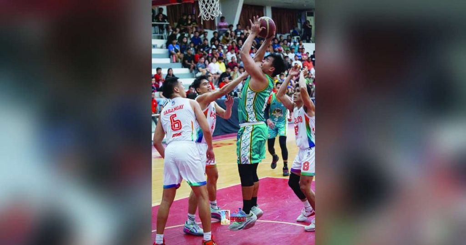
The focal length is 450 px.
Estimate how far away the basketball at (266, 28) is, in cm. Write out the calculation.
Opposite edges: (266, 16), (266, 38)
Actual size ≈ 25.8 cm
Size in the image = 38 - 16 = 22 px
Distance = focal length * actual size / size in the image = 450 * 25.8 / 22 = 527.7 cm
